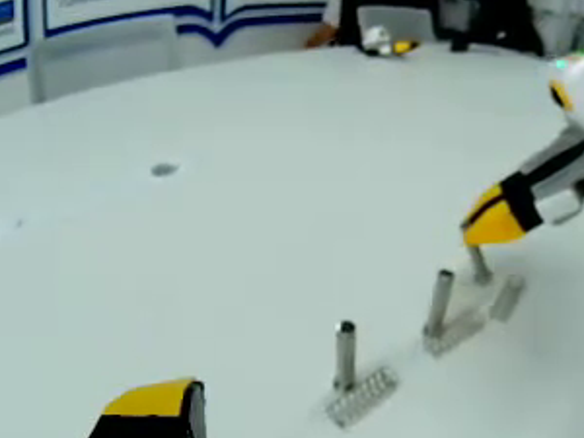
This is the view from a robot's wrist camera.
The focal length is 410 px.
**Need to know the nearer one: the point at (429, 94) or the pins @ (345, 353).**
The pins @ (345, 353)

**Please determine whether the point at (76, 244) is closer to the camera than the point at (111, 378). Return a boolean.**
False

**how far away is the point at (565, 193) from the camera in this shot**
~9.5 inches

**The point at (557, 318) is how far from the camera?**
~11.2 inches

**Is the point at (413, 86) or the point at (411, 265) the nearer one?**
The point at (411, 265)

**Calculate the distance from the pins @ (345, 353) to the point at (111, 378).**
~6.8 inches

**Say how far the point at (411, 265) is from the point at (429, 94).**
~24.1 inches

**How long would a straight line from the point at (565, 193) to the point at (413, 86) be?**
~28.3 inches

